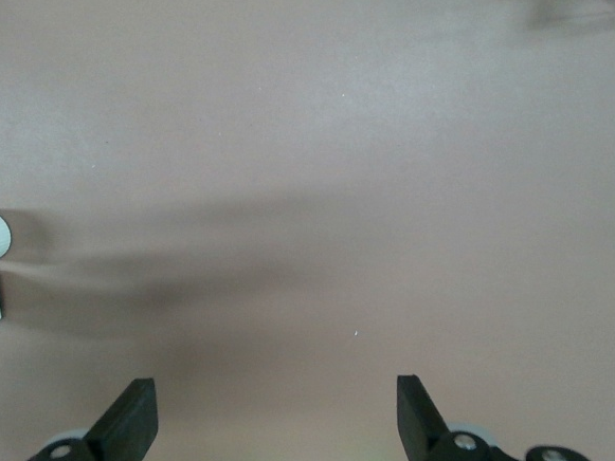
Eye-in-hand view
spatial distance pixel <36, 78> to pixel <602, 280> (cm) ... 82
pixel <602, 280> range from camera (cm) ... 57
which farther pixel <36, 78> vs pixel <188, 422> ... pixel <188, 422>
